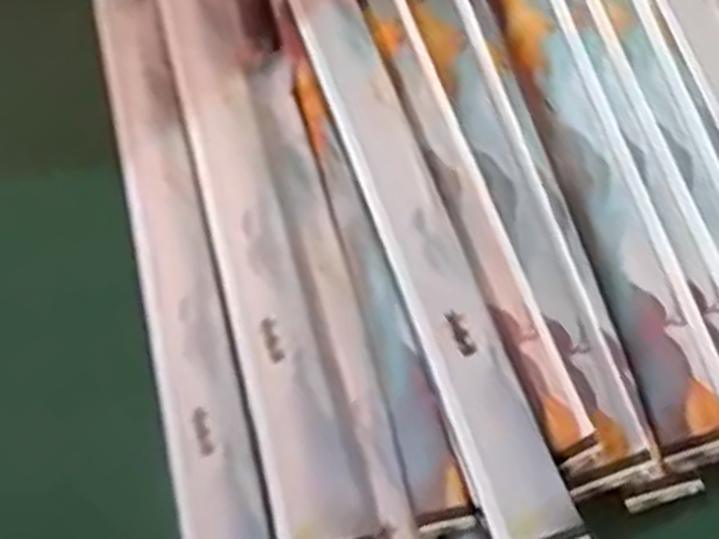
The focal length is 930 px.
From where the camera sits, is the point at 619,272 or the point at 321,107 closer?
the point at 619,272

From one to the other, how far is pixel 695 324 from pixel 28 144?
309 millimetres

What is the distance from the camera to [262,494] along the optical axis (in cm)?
31.0

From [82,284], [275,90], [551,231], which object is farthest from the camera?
[82,284]

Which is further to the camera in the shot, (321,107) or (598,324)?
(321,107)

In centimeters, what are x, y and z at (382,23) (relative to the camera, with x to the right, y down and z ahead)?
(0.9, -9.9, 37.1)

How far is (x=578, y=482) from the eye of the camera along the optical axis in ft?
0.999

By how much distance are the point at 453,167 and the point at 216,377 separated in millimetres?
114

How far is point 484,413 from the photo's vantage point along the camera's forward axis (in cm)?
30.8

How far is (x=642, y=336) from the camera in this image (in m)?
0.317

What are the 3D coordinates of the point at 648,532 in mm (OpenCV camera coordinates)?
(97, 88, 310)

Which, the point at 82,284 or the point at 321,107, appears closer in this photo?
the point at 321,107

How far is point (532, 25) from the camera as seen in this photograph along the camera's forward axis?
37.4cm

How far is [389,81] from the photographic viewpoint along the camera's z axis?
1.185ft

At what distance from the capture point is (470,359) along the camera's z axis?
0.315 m

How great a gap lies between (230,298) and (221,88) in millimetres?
87

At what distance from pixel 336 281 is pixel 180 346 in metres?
0.060

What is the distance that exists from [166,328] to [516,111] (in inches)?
6.03

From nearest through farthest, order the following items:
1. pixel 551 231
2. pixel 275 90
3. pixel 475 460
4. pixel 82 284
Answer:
pixel 475 460
pixel 551 231
pixel 275 90
pixel 82 284

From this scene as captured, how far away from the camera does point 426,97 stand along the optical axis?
0.358m

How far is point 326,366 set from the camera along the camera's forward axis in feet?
1.048

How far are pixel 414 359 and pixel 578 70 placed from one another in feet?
0.449

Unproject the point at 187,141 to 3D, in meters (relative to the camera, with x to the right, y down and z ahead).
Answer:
(-0.066, -0.049, 0.364)
